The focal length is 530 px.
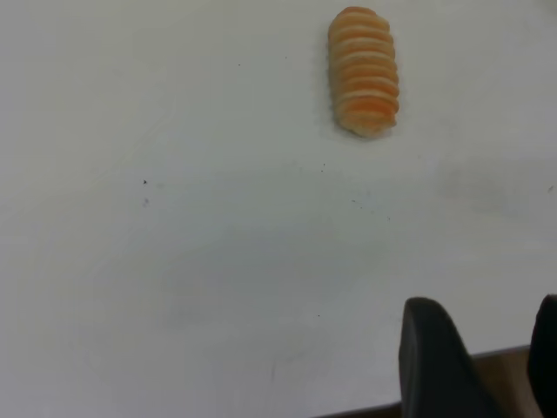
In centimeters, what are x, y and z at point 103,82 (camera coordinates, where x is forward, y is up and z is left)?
(54.6, 13.5, 18.4)

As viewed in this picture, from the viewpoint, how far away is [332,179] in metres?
0.494

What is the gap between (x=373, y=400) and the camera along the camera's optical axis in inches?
16.43

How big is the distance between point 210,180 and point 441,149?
221mm

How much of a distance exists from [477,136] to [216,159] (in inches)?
9.87

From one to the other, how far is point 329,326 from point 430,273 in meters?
0.098

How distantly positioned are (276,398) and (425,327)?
328mm

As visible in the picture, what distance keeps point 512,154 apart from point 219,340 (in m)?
0.318

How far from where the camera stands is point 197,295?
0.444m

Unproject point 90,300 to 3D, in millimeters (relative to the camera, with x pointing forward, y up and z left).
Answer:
(443, -70, 160)

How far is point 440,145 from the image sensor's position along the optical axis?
511mm

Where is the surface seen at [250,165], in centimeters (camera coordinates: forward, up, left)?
(50.1, 4.8, 3.2)

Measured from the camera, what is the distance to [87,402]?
40.9 centimetres

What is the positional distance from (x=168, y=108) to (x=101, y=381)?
263 millimetres

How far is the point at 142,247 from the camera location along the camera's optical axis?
0.462 meters

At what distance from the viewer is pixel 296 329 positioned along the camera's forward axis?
43.3 centimetres

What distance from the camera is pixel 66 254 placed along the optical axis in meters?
0.460

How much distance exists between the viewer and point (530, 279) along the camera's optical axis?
0.453 m

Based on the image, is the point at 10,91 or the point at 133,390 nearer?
the point at 133,390
